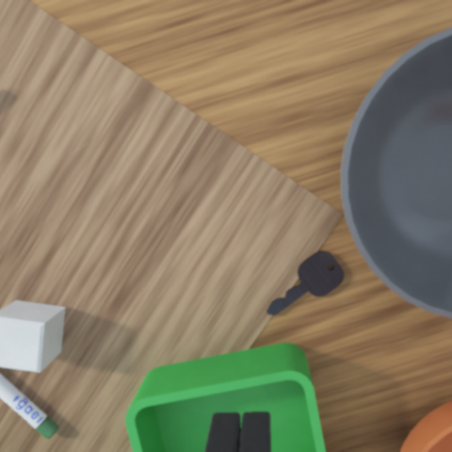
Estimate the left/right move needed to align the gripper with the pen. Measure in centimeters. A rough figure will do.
left by 14 centimeters
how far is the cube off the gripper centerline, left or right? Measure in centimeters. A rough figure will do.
left by 12 centimeters
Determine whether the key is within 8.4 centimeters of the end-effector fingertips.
no
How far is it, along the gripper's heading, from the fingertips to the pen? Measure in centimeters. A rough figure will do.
11 centimeters
